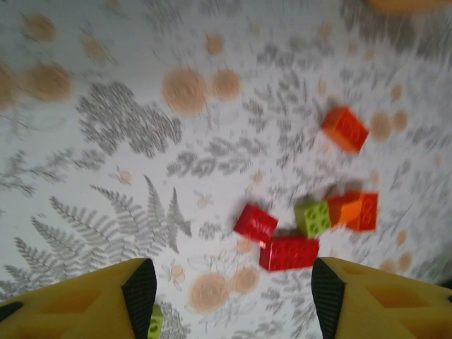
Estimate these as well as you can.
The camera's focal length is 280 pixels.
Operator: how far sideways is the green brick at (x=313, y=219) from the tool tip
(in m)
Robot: right by 0.088 meters
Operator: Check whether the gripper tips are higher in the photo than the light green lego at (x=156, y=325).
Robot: yes
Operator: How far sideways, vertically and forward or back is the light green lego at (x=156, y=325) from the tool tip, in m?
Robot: left by 0.063 meters; down by 0.146 meters; forward by 0.080 meters
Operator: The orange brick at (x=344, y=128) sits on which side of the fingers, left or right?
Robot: right
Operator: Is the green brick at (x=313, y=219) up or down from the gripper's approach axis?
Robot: down
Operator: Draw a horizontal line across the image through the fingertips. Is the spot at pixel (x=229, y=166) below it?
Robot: no
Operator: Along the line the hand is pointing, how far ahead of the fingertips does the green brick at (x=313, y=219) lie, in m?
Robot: 0.172 meters
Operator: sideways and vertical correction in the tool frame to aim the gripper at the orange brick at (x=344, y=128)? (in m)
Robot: right by 0.127 meters; down by 0.020 meters
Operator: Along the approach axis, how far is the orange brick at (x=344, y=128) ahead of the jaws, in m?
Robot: 0.226 meters
